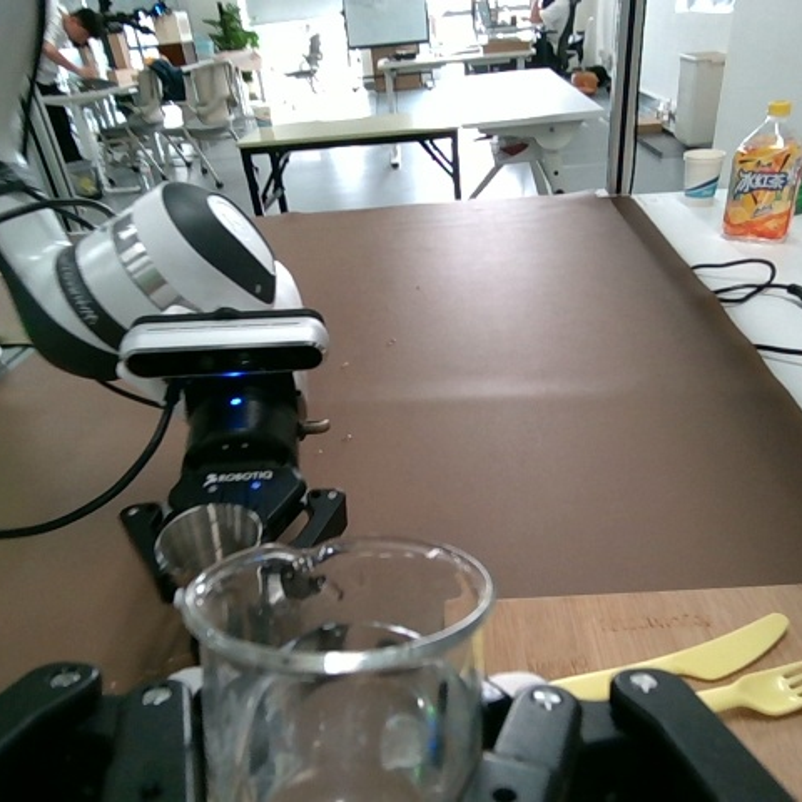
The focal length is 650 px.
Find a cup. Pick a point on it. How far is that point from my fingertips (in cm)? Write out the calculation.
Where the fingertips would meet: pixel (371, 639), depth ≈ 16.4 cm
Cup: pixel (345, 672), depth ≈ 11.0 cm
Forward = object depth - fingertip depth = 11.0 - 16.4 = -5.4 cm
Right of the fingertips ≈ -0.1 cm
Down from the fingertips ≈ -1.4 cm
Distance = √(forward² + right² + down²) = √((-5.4)² + (-0.1)² + (-1.4)²) = 5.6 cm
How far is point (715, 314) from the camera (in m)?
0.798
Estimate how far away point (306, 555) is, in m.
0.154
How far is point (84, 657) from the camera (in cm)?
44.5
